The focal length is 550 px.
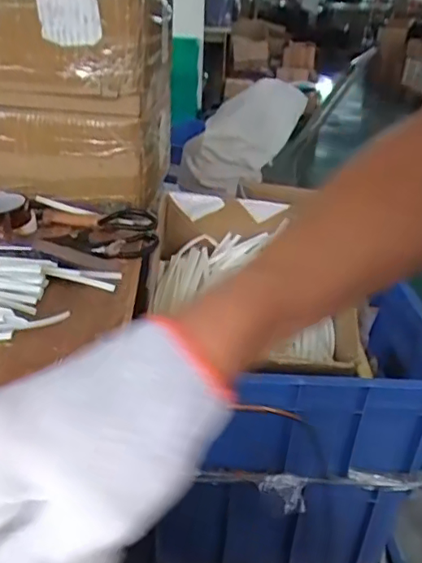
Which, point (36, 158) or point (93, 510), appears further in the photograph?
point (36, 158)

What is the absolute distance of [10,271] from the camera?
28.92 inches

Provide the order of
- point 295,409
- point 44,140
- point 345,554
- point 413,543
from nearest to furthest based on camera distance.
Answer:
point 295,409 < point 345,554 < point 44,140 < point 413,543

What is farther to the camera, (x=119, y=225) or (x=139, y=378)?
(x=119, y=225)

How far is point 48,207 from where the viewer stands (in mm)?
993

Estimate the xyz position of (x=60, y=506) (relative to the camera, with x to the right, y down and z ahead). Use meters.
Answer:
(-0.055, 0.083, 0.197)

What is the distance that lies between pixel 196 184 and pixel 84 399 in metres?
2.788

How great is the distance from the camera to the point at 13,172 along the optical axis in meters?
1.051

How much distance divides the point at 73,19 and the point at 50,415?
879mm

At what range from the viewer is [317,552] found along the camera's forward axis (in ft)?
3.032

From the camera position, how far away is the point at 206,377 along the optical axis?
0.223 meters

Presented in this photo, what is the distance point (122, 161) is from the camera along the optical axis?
3.374 ft

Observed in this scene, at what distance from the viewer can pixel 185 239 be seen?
111.2 centimetres

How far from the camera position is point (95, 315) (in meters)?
0.693

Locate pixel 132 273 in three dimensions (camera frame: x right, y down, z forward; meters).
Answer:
(-0.117, -0.011, 0.821)

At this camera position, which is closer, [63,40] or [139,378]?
[139,378]

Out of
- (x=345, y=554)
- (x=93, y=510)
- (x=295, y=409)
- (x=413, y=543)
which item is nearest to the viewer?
(x=93, y=510)

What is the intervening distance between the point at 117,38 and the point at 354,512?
87.1 cm

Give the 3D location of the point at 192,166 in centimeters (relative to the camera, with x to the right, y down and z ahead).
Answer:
(-9.6, -57.9, 283.2)

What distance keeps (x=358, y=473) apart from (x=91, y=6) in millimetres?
842

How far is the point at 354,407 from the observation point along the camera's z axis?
0.768m

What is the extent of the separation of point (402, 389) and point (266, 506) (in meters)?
0.271

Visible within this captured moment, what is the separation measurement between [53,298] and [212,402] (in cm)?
54.4
